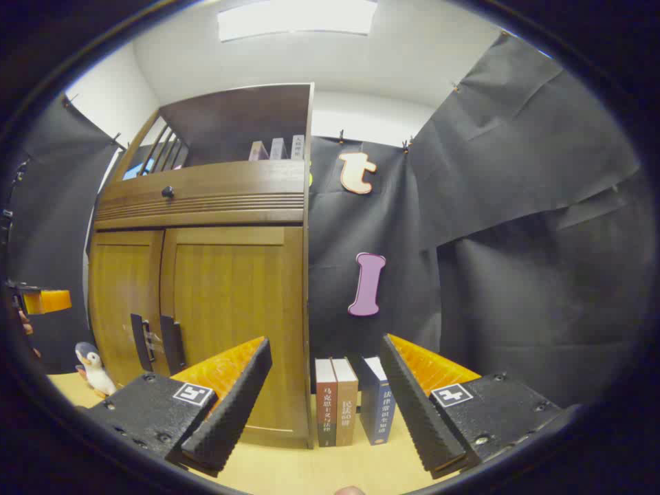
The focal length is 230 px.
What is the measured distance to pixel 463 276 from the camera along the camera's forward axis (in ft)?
2.41

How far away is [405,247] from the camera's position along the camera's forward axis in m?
1.13

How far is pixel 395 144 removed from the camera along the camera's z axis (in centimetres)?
133.8

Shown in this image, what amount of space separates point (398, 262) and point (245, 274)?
2.967 ft

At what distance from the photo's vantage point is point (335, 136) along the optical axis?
127.4cm

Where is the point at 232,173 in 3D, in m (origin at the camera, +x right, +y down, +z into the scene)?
(-0.197, -0.172, 0.399)

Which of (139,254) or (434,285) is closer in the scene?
(139,254)

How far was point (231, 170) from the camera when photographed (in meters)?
0.40

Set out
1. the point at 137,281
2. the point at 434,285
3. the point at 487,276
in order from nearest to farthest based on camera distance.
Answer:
1. the point at 137,281
2. the point at 487,276
3. the point at 434,285

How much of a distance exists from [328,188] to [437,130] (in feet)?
2.26

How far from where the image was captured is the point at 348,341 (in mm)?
1006

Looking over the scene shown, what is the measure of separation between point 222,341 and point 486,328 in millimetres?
767

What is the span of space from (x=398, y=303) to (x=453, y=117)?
3.521 ft

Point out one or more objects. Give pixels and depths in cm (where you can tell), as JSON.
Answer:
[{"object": "pale wooden floor", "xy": [297, 467]}, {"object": "cabinet", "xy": [209, 275], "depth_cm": 35.1}, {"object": "toy penguin", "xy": [91, 371]}]

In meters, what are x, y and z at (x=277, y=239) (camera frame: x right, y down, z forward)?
(-0.090, -0.016, 0.374)

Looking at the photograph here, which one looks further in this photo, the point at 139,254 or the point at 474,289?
the point at 474,289

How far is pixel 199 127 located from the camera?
661mm

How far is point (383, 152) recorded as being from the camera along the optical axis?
1.28m
